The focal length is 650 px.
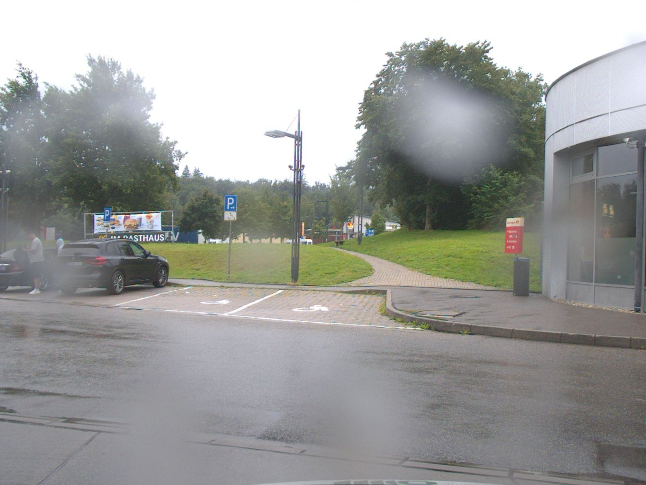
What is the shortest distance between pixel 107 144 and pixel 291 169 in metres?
38.9

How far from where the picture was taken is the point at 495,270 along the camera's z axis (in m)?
27.0

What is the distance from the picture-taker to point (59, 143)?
177ft

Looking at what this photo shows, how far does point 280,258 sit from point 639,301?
16880 mm

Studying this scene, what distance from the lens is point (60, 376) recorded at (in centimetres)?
763

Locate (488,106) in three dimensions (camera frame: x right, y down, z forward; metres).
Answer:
(10.64, -8.36, 41.47)

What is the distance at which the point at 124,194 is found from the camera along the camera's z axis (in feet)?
191

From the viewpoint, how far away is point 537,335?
10.4 m

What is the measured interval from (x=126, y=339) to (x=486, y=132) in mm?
41374

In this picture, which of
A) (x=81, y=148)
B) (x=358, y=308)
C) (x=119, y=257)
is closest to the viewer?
(x=358, y=308)

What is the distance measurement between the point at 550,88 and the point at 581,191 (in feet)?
9.22

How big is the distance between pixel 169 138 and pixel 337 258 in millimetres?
31563

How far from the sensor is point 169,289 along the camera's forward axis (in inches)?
881

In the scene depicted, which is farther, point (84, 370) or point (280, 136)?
point (280, 136)

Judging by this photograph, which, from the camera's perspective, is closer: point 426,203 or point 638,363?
point 638,363

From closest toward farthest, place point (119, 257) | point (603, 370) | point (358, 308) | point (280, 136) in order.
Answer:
point (603, 370) → point (358, 308) → point (119, 257) → point (280, 136)

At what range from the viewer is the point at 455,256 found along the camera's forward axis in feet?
94.7

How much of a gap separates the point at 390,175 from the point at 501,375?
138ft

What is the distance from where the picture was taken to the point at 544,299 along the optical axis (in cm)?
1587

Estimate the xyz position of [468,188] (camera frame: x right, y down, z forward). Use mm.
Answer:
(9546, -3362, 42470)

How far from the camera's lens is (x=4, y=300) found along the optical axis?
60.3ft

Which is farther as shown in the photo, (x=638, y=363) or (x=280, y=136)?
(x=280, y=136)

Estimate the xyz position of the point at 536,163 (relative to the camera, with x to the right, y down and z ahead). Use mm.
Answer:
(14093, -4952, 42488)
